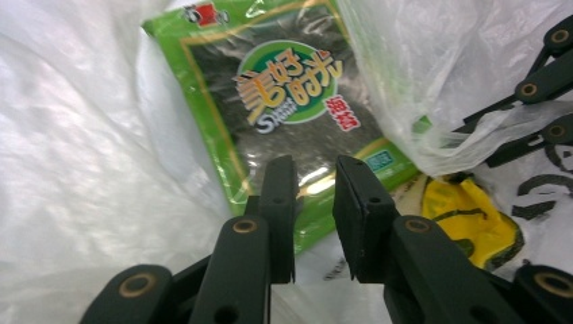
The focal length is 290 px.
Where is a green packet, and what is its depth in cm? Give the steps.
Pixel: (260, 56)
Edge pixels: (207, 144), (357, 71)
Span in the image = √((357 − 207)² + (144 − 71)²) = 167 px
Real span ≈ 9.4 cm
Distance from the camera = focal length × real span ÷ span in the image = 290 × 9.4 ÷ 167 = 16.3 cm
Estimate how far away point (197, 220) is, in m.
0.140
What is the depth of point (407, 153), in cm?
15.5
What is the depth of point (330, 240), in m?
0.133
